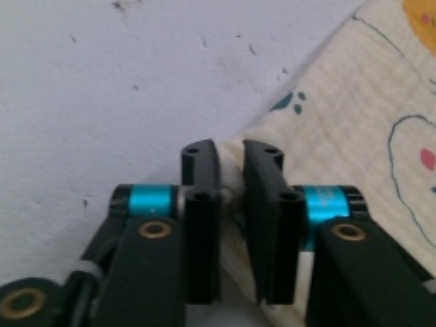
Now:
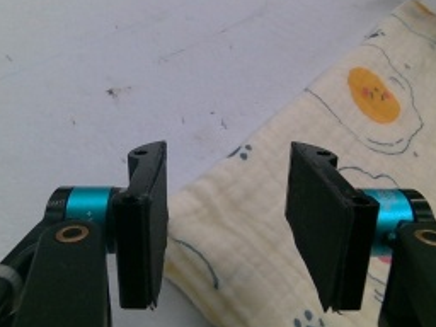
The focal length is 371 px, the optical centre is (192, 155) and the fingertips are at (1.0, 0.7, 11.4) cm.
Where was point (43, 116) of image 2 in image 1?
[36, 30]
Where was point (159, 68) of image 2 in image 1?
out of view
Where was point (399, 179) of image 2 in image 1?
out of view
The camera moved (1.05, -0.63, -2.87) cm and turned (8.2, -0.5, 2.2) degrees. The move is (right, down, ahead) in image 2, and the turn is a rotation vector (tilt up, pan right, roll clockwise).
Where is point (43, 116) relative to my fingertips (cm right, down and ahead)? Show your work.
Same point in image 1: (36, 30)
Lens distortion: small
Without the rotation = (36, 30) rotated by (-8.2, 0.5, -2.2) degrees = (42, 93)
Disparity in y = 93 - 116 = -23 px
Pixels from centre = 93 - 155 = -62 px
Depth = (focal length * move down - pixels from centre * move ahead) / disparity = (371 * (-0.63) - (-62) * (-2.87)) / (-23) = (-233.73 - 177.94) / (-23) = -411.67 / (-23) = 17.9 cm
Right of the camera = (x - centre x) * depth / focal length = (43 - 192) * 17.9 / 371 = -7.2 cm
Down from the camera = (y - centre y) * depth / focal length = (116 - 155) * 17.9 / 371 = -1.9 cm
From the fingertips = (right, down, depth) - fingertips = (-7.2, -1.9, 17.9) - (1.0, 0.7, 11.4) = (-8.2, -2.6, 6.5) cm
Between the fingers? no
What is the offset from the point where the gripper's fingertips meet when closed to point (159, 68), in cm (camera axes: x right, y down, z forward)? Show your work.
Same point in image 1: out of view, so can't triangulate
Estimated depth ≈ 20.8 cm
Right of the camera = (x - centre x) * depth / focal length = (159 - 192) * 20.8 / 371 = -1.9 cm
Down from the camera = (y - centre y) * depth / focal length = (68 - 155) * 20.8 / 371 = -4.9 cm
From the fingertips = (right, down, depth) - fingertips = (-1.9, -4.9, 20.8) - (1.0, 0.7, 11.4) = (-2.9, -5.6, 9.4) cm
Between the fingers? no
